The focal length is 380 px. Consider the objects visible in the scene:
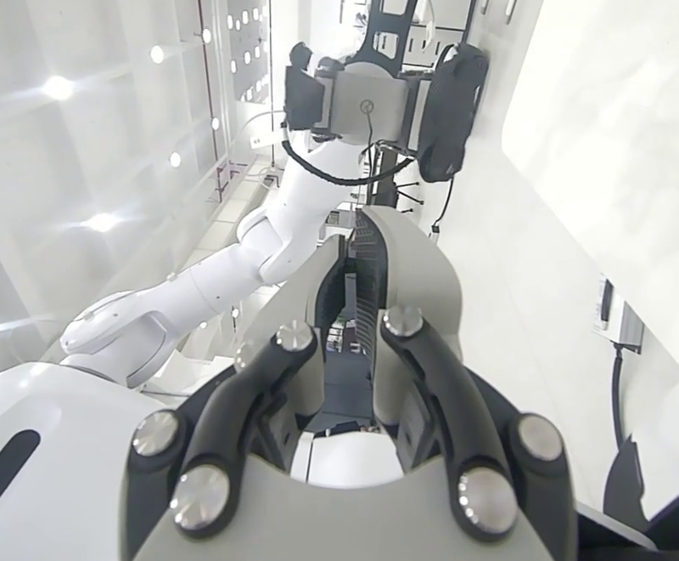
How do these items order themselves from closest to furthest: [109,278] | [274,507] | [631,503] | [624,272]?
[274,507] → [624,272] → [631,503] → [109,278]

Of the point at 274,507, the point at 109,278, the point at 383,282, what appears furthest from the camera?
the point at 109,278

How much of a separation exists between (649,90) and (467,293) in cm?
255.2

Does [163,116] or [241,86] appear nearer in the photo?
[163,116]

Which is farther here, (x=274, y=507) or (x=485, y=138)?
(x=485, y=138)

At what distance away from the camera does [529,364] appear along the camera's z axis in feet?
5.939

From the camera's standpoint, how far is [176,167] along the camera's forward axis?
20.598 ft

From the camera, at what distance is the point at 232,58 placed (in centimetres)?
663.7

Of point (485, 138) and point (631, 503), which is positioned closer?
point (631, 503)

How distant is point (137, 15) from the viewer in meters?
4.916

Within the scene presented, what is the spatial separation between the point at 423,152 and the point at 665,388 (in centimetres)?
123.2

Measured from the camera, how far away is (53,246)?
4530 mm

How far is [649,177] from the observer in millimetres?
303

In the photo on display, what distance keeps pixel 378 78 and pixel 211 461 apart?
0.732 ft

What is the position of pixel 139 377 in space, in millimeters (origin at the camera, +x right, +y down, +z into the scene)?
(-280, 130, 563)

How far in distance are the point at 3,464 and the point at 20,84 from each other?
5.115 metres

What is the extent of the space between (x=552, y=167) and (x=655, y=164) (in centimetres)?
16.1

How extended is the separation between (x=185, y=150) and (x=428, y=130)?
7140mm

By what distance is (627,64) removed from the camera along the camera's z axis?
330 millimetres

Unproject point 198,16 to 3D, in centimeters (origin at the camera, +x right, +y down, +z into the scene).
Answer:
(-247.3, -463.8, 607.3)

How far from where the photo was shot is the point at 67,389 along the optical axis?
16.70 inches

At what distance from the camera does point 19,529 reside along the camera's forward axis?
1.118ft

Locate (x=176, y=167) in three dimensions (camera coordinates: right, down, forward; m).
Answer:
(-2.753, -1.962, 6.233)
